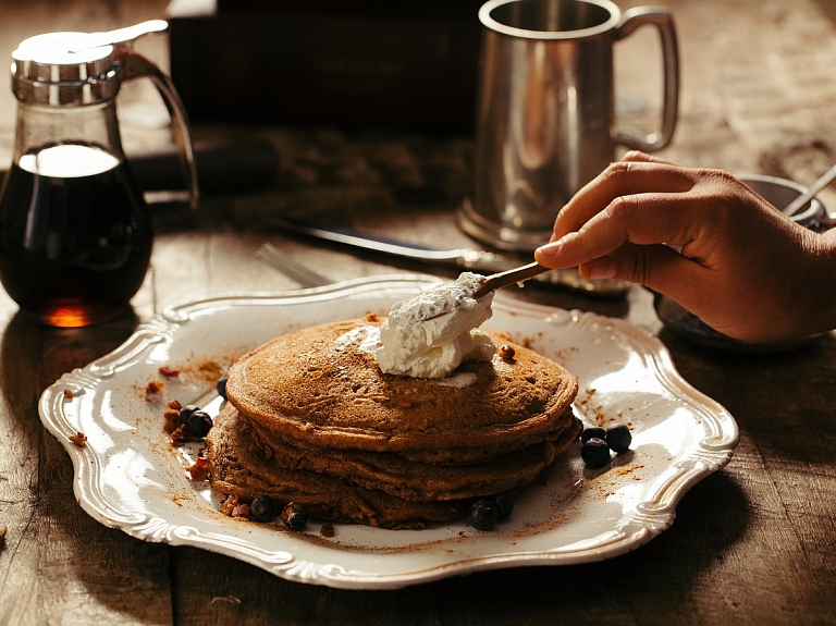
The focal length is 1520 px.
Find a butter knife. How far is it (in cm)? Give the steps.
Location: (451, 257)
Edges: (271, 221), (624, 290)
Span in pixels = √((624 - 271)² + (290 - 221)²) = 360 px
Actual span ≈ 18.3 cm
Distance = focal length · actual span / span in pixels = 1520 · 18.3 / 360 = 77.3 cm
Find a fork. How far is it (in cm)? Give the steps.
Location: (291, 267)
Edges: (258, 248), (328, 284)
Span in pixels = √((328 - 258)² + (284 - 248)²) = 79 px
Actual span ≈ 3.9 cm
Distance = focal length · actual span / span in pixels = 1520 · 3.9 / 79 = 75.0 cm
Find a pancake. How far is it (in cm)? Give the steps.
Location: (383, 428)
Edges: (210, 431), (579, 428)
Span in pixels = √((579 - 210)² + (431 - 428)²) = 369 px
Actual span ≈ 14.1 cm
Distance = focal length · actual span / span in pixels = 1520 · 14.1 / 369 = 58.1 cm
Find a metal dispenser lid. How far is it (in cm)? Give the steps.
Location: (72, 65)
Edges: (12, 84), (167, 25)
Span in pixels = √((167 - 12)² + (84 - 25)²) = 166 px
Actual span ≈ 7.1 cm
Distance = focal length · actual span / span in pixels = 1520 · 7.1 / 166 = 65.0 cm
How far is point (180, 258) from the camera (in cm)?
78.9
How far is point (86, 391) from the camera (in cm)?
61.8
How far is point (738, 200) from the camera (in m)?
0.606
